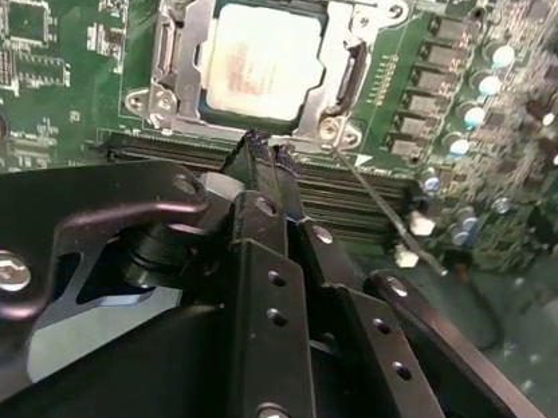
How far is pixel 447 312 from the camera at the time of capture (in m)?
0.259

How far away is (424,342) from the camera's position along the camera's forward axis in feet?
0.355

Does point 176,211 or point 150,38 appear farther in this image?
point 150,38

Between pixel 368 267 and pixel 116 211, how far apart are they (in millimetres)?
205

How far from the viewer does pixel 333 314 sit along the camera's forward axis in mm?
101

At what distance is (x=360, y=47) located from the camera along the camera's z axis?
0.211 m

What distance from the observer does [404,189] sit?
251mm

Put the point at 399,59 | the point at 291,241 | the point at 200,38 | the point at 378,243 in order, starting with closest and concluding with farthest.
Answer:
the point at 291,241 → the point at 200,38 → the point at 399,59 → the point at 378,243

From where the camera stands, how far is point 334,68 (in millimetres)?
211

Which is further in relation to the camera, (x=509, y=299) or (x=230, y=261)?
(x=509, y=299)

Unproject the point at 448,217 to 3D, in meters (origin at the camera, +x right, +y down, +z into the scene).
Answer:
(0.081, 0.004, 0.267)

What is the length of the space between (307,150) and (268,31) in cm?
5.9

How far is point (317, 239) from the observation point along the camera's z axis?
12.5cm

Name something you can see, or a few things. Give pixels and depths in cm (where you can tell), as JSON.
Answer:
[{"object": "thin wire lever", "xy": [385, 209]}, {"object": "cpu cover", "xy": [176, 47], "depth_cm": 20.2}]

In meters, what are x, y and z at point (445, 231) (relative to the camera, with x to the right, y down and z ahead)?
(0.082, 0.011, 0.272)

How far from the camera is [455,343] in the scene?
0.111m

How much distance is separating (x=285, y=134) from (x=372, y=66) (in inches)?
1.75

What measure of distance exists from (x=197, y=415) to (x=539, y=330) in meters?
0.210
